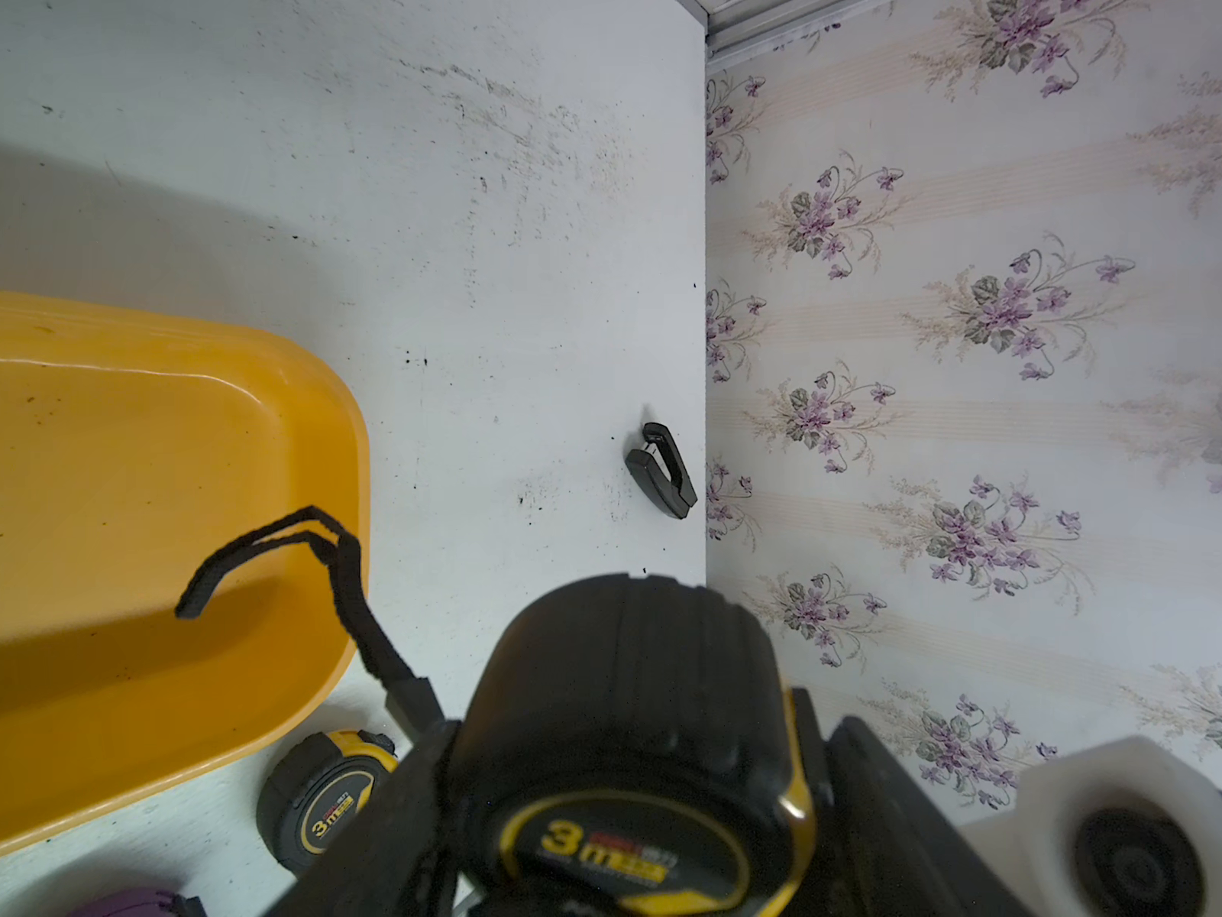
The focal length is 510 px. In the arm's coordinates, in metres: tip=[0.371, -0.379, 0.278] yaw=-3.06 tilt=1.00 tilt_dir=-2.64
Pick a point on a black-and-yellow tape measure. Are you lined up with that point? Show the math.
Black-and-yellow tape measure: pixel (330, 772)
Where the gripper would land, going straight down: (209, 526)
Gap right in the picture ≈ 0.032 m
Gap up in the picture ≈ -0.127 m
Picture right, in the arm's axes = (cos(yaw), sin(yaw)) = (cos(-3.06), sin(-3.06)) = (-0.997, -0.082)
Picture up, in the arm's axes = (-sin(yaw), cos(yaw)) = (0.082, -0.997)
Move = gap right × picture right + gap up × picture up = 0.032 × (-0.997, -0.082) + (-0.127) × (0.082, -0.997) = (-0.042, 0.124) m
Goal = tip + move = (0.371, -0.379) + (-0.042, 0.124) = (0.329, -0.255) m
Distance to move = √((-0.042)² + 0.124²) = 0.131 m
Lined up (within 0.02 m)? 0.131 ≥ 0.02, so no
